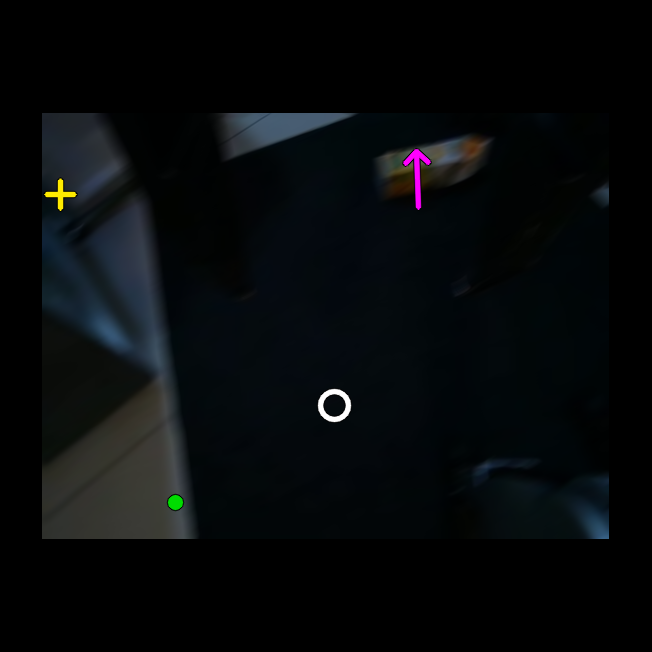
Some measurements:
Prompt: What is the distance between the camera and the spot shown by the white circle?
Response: 654mm.

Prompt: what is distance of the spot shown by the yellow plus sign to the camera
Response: It's about 818mm away.

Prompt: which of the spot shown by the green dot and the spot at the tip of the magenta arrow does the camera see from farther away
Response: The spot at the tip of the magenta arrow is the more distant one.

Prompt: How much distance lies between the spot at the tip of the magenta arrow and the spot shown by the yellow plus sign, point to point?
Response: Around 820mm.

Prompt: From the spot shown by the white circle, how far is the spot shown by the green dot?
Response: ~339mm

